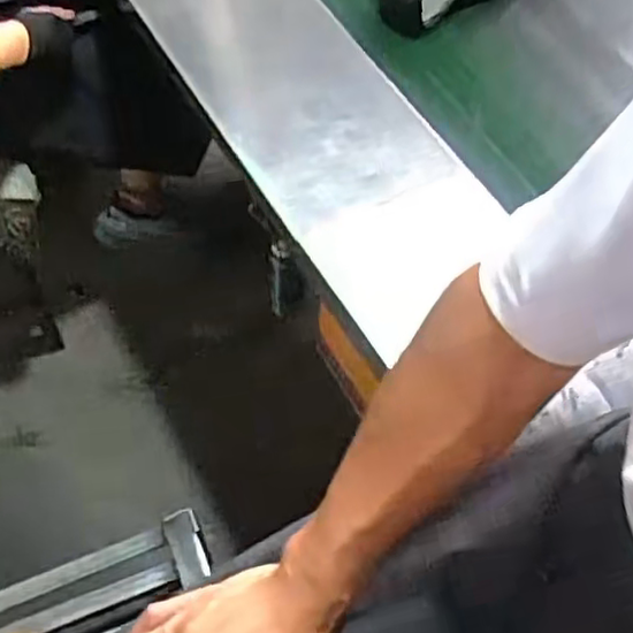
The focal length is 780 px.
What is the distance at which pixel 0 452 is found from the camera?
1.439 m

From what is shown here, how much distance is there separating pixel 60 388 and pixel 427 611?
1.114 metres

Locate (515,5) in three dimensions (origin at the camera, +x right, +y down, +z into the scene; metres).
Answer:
(0.297, -0.465, 1.177)

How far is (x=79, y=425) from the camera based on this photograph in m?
1.501

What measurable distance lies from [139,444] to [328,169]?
82.7 centimetres

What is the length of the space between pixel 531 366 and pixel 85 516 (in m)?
1.205

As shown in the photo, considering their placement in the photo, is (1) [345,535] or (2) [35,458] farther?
(2) [35,458]

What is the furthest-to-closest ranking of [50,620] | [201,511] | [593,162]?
[201,511]
[50,620]
[593,162]

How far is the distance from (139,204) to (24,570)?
2.285 feet

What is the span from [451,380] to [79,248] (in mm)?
1214

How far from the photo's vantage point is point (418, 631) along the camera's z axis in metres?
0.543

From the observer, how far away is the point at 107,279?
1.576 meters

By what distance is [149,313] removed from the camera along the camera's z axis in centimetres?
159.3

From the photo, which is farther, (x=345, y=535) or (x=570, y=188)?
(x=345, y=535)

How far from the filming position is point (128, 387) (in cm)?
153.9

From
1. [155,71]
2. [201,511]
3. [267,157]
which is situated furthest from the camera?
[201,511]

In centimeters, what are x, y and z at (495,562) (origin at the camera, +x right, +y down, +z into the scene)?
(12.5, 17.2, 54.1)

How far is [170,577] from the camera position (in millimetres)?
1117

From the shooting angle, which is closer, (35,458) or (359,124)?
(359,124)

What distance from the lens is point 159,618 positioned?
1.804 feet

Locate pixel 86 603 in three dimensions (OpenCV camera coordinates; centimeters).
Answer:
(-31.9, 39.9, 108.9)

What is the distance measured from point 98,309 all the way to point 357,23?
0.782 meters

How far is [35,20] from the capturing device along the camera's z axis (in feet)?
3.578
